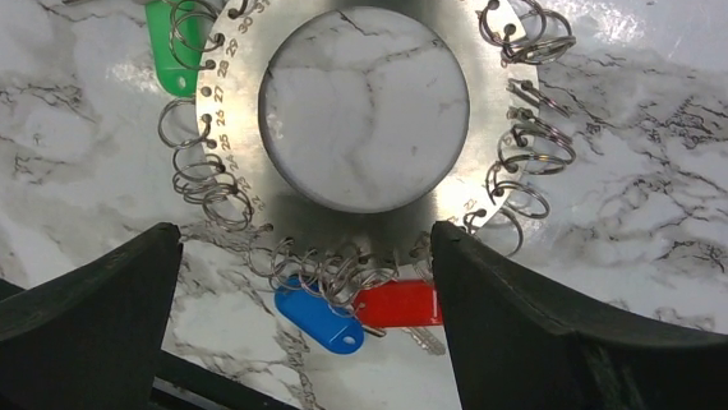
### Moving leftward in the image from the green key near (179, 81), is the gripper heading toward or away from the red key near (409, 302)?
Away from.

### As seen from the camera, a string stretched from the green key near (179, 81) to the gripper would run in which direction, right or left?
Right.

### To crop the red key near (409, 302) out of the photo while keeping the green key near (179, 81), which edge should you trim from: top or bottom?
Bottom.

